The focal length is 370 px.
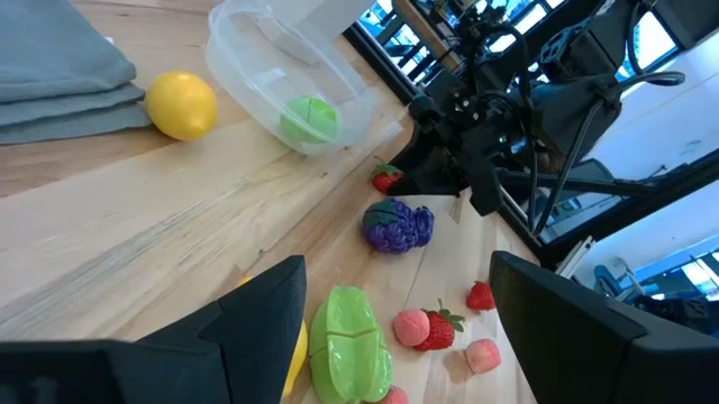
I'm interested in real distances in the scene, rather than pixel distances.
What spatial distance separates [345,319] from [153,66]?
24.0 cm

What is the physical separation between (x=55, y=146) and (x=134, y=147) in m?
0.040

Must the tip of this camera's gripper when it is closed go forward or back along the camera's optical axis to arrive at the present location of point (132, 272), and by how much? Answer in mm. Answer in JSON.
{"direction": "forward", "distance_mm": 75}

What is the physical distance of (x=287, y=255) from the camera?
266 mm

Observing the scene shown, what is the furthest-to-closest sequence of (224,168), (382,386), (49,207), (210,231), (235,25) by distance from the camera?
(235,25) → (224,168) → (210,231) → (382,386) → (49,207)

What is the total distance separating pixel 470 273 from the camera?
483 millimetres

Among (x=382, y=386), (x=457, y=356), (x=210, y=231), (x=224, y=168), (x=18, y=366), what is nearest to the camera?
(x=18, y=366)

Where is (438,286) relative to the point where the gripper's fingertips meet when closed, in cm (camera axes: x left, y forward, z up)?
(-7.3, 28.7, -6.9)

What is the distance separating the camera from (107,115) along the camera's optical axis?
22.1 cm

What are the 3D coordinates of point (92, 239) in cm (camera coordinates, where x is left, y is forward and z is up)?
(13.5, 18.0, -1.7)

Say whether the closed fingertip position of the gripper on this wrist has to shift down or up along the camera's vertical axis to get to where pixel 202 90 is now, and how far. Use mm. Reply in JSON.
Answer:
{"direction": "up", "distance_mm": 96}

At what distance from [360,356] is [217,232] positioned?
11.9 centimetres

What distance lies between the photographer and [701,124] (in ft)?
12.795

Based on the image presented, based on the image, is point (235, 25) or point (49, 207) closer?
point (49, 207)

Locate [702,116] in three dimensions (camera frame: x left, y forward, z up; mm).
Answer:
(-3658, 3876, 969)

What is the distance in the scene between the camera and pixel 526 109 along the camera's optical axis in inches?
14.28

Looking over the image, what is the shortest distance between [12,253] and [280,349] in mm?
151

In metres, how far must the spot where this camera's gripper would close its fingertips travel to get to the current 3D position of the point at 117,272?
0.151

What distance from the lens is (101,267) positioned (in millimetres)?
176

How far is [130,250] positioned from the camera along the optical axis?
19.1 cm

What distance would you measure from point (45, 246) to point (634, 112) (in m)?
5.166

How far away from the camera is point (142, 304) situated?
0.180 metres

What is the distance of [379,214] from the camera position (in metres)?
0.336

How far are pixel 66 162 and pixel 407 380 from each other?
0.264m

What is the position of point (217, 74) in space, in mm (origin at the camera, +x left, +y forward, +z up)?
(129, 321, 117)

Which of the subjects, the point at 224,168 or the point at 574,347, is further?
the point at 224,168

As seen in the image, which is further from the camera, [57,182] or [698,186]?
[698,186]
